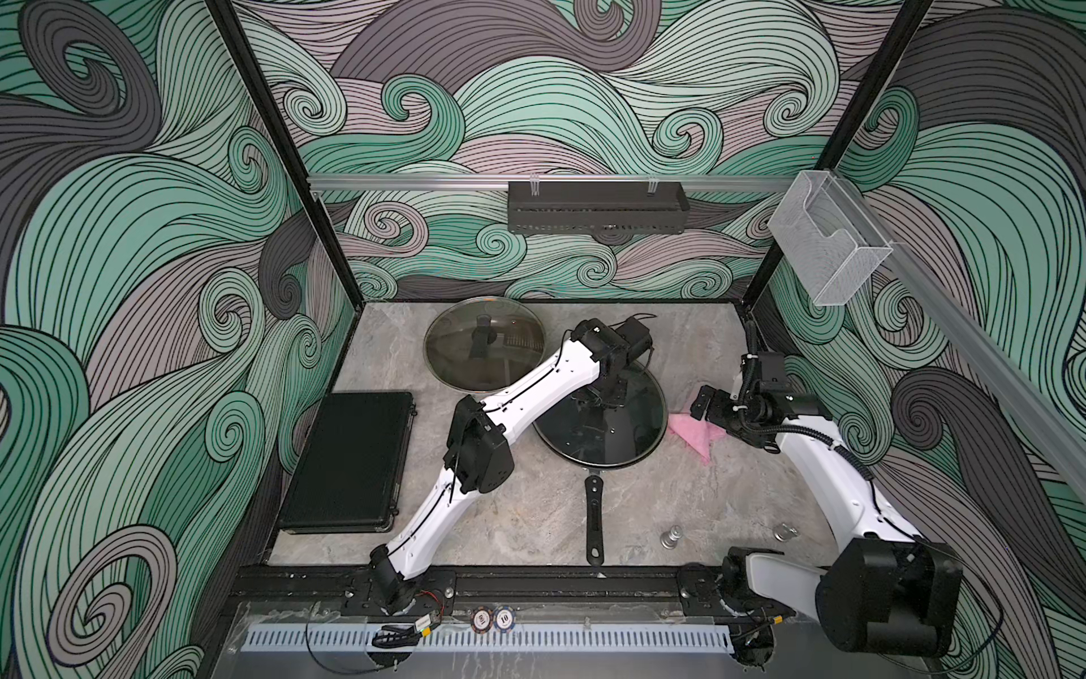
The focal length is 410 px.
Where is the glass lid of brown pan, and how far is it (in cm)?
(474, 345), 91.4 cm
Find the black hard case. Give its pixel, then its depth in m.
(356, 444), 0.888 m
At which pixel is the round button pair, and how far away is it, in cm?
(482, 617), 72.2 cm
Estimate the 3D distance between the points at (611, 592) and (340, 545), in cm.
53.0
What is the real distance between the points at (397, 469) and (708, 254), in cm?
97.6
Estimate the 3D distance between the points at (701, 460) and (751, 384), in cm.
33.8
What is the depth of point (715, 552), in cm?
79.8
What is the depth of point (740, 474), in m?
0.896
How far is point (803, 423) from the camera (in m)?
0.546
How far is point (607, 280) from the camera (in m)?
1.233
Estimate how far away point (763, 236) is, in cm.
110.9
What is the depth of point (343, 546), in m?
0.808
